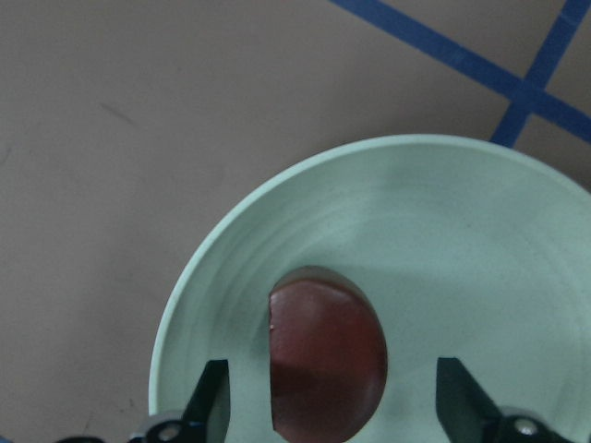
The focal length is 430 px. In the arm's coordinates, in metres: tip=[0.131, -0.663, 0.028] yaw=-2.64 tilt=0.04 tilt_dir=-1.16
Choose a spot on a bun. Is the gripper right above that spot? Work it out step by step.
Bun: pixel (329, 359)
Going straight down, the gripper lands at: (331, 376)
Offset right in the picture ≈ -0.001 m
Offset up in the picture ≈ 0.009 m
Picture right, in the arm's axes = (cos(yaw), sin(yaw)) = (cos(-2.64), sin(-2.64)) = (-0.877, -0.481)
Picture up, in the arm's axes = (-sin(yaw), cos(yaw)) = (0.481, -0.877)
Move = offset right * picture right + offset up * picture up = -0.001 * (-0.877, -0.481) + 0.009 * (0.481, -0.877) = (0.005, -0.007) m
Goal = tip + move = (0.131, -0.663) + (0.005, -0.007) = (0.136, -0.670) m
Distance to move = sqrt(0.005^2 + (-0.007)^2) = 0.009 m
Lined up (within 0.02 m)? 0.009 < 0.02, so yes
